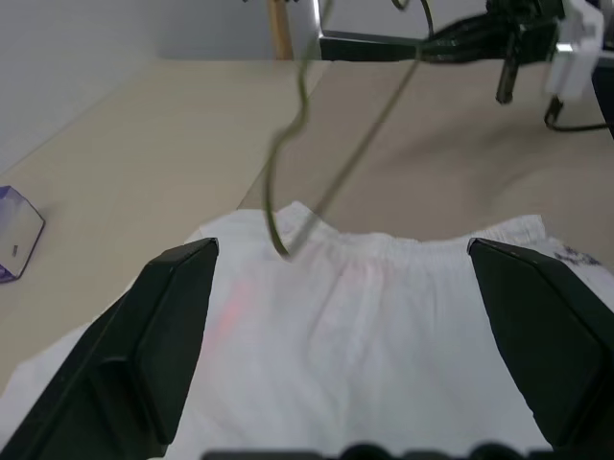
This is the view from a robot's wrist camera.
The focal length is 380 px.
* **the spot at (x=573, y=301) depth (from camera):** 6.8 centimetres.
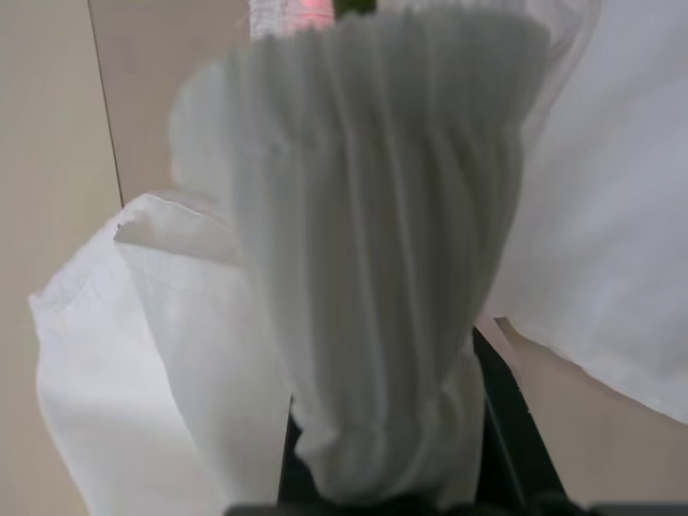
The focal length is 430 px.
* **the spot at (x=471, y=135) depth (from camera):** 6.1 centimetres.
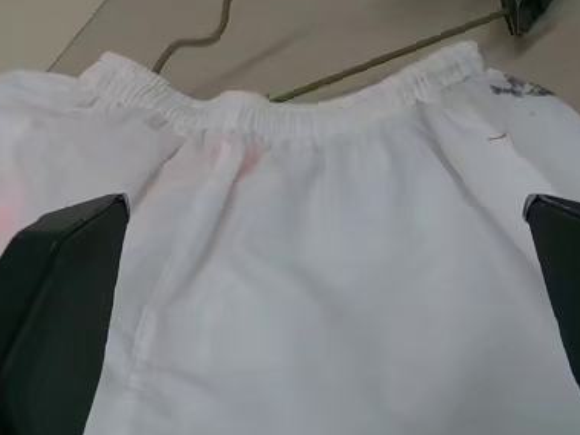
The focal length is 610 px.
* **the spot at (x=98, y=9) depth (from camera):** 46.5 centimetres.
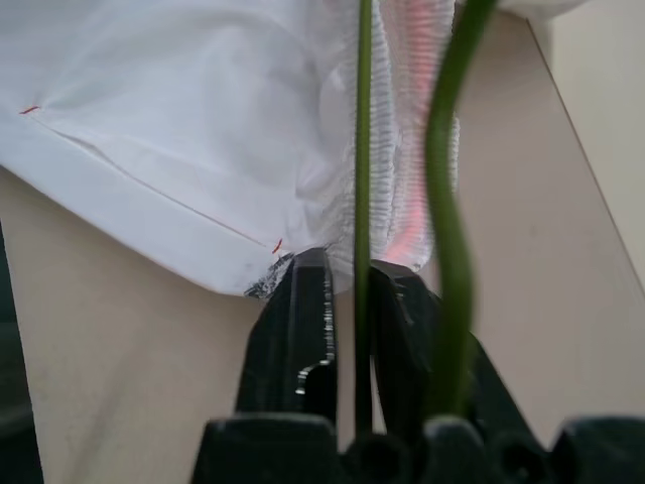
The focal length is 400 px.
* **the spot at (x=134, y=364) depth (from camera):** 18.2 centimetres.
